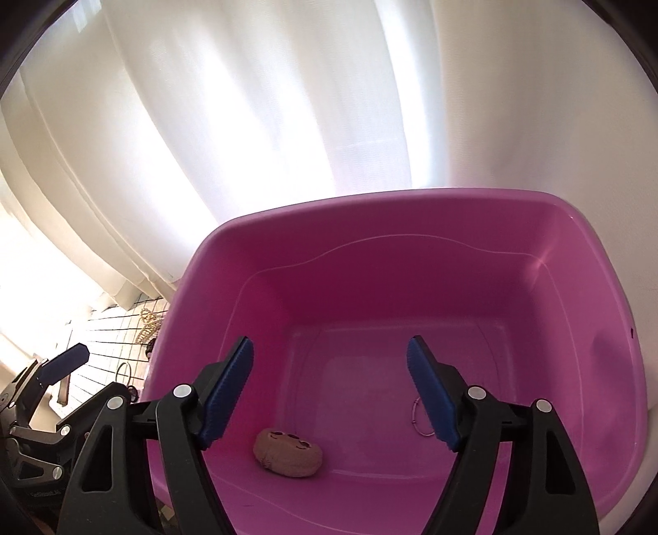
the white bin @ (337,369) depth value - No white bin in view
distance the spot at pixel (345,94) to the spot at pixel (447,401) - 21.1 centimetres
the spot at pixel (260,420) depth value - 25.0 centimetres
